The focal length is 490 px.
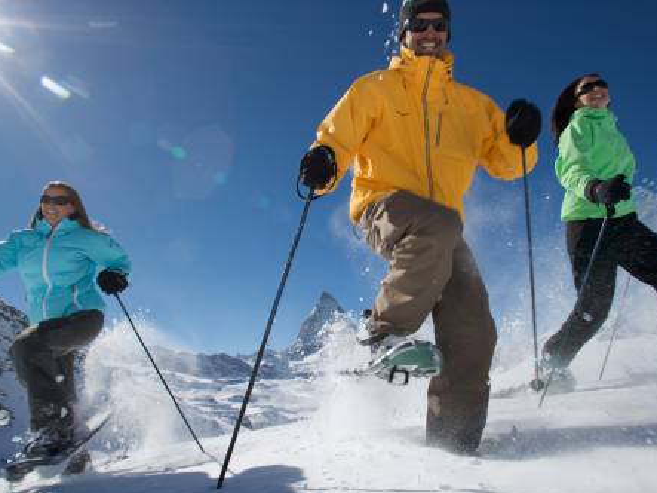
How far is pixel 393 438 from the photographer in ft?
9.49

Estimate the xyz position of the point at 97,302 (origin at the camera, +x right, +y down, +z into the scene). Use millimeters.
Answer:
(-1961, 472, 4274)

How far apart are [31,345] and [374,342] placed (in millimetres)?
2790

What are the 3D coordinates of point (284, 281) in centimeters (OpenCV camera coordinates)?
(-24, 19, 274)

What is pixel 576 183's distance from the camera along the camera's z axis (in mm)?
3746

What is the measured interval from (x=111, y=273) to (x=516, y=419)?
3.47 m

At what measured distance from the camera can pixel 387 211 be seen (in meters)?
2.75

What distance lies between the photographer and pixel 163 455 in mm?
4190

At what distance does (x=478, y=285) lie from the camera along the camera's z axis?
2839mm

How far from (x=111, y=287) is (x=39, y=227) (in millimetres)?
839

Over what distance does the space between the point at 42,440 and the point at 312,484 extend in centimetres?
249

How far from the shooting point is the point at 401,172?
9.33ft

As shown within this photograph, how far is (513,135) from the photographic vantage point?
3056 mm

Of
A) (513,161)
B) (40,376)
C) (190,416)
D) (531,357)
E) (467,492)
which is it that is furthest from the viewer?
(190,416)

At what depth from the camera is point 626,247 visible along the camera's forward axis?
3746 mm

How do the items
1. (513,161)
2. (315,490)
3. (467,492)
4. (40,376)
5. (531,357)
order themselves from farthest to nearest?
(531,357)
(40,376)
(513,161)
(315,490)
(467,492)

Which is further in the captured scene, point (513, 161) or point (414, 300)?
point (513, 161)

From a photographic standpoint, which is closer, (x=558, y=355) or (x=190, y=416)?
(x=558, y=355)

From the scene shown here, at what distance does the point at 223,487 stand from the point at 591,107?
383 cm

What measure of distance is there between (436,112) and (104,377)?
5.85 metres

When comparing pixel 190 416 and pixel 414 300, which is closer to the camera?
pixel 414 300

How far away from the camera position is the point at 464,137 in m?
2.99

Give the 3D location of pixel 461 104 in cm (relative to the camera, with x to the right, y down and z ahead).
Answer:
(87, -92, 314)
